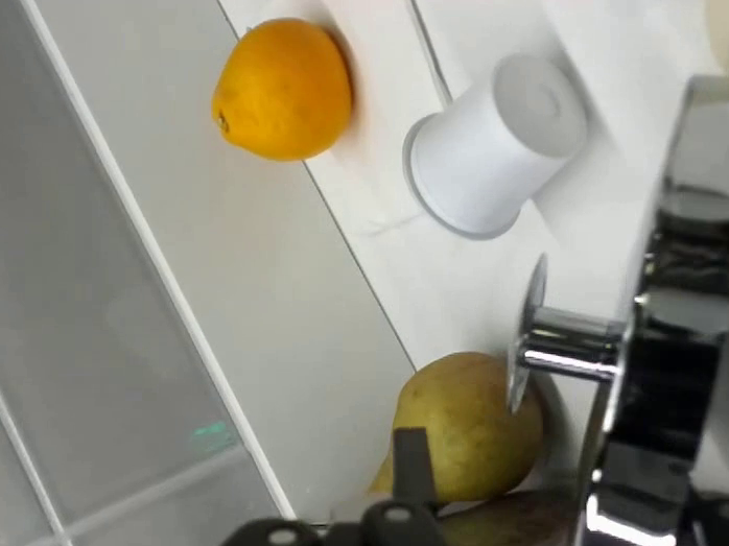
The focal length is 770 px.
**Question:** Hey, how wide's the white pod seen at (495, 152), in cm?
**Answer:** around 4.1 centimeters

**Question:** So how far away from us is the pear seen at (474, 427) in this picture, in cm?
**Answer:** around 31.9 centimeters

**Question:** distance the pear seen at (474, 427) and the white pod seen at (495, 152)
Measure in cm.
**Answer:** around 12.0 centimeters

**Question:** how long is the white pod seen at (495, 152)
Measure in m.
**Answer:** around 0.060 meters

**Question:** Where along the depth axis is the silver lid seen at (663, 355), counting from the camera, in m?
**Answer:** around 0.127 meters

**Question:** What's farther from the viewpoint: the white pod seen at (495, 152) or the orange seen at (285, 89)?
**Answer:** the orange

